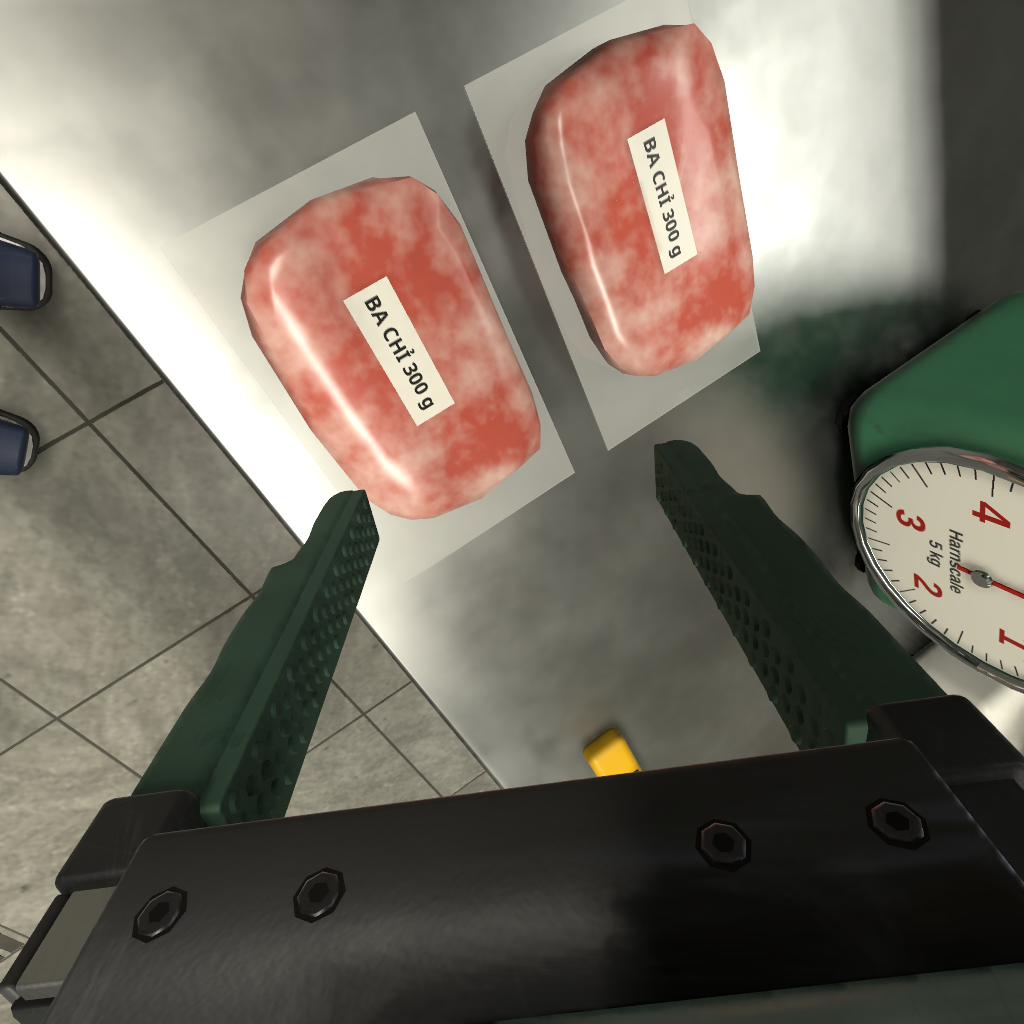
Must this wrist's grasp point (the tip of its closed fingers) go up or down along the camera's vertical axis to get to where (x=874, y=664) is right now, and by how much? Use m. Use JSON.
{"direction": "down", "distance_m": 0.026}

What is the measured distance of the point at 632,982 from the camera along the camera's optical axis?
4.4 cm

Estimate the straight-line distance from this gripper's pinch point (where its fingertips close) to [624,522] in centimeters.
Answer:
21.8

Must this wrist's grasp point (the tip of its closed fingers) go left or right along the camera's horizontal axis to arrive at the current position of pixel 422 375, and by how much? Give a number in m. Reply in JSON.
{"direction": "left", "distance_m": 0.039}

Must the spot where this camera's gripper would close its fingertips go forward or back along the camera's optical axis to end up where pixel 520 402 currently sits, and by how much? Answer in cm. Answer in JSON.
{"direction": "forward", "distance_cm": 11.6}

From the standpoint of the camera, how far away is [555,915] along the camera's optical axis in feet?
0.162

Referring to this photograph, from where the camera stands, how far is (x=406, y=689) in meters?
1.426

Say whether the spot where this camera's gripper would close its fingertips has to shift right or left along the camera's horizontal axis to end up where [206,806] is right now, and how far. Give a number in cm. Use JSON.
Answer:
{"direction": "left", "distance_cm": 4.1}

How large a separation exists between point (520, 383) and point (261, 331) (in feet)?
0.375

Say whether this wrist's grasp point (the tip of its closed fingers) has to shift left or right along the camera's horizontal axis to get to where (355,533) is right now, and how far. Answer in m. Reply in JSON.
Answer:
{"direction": "left", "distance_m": 0.040}

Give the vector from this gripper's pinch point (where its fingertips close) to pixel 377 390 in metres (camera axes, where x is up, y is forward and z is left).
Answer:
(0.047, 0.084, 0.058)

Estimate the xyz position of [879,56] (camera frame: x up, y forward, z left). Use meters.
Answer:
(0.246, 0.318, -0.198)

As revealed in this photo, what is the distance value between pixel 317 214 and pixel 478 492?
0.139 m

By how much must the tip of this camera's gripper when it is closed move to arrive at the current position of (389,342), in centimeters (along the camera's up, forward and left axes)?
(6.5, 7.7, 5.1)

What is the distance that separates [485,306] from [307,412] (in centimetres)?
9.0

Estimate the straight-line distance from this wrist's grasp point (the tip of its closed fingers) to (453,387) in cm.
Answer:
11.2

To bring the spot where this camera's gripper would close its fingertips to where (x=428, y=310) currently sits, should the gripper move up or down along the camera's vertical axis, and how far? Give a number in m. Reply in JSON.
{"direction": "up", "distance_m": 0.079}

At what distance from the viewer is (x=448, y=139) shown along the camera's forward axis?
0.829 feet

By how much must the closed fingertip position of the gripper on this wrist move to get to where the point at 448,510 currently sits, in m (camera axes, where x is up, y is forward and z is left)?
(-0.005, 0.129, 0.032)

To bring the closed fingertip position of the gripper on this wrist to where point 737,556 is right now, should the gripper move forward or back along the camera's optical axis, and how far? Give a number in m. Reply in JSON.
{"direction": "back", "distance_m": 0.059}
